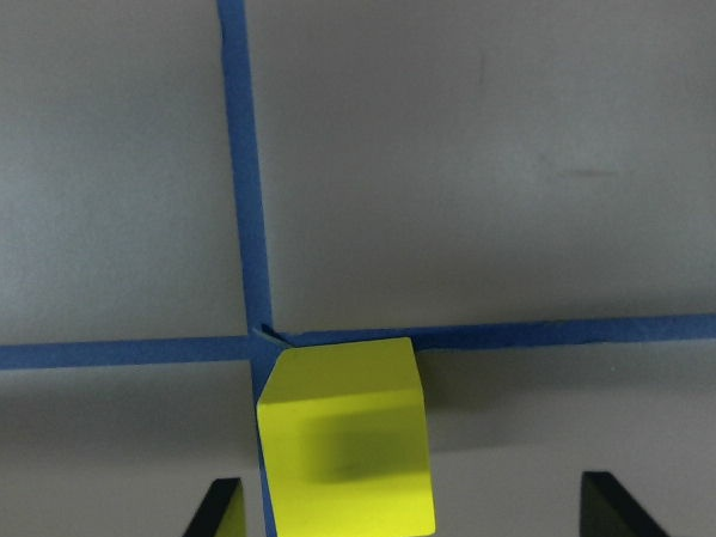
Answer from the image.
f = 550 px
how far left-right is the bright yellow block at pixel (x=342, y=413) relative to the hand left by 0.8 inches
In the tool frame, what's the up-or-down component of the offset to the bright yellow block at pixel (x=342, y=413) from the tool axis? up by 0.8 inches
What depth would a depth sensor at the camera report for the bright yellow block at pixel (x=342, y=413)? roughly 6.3 inches
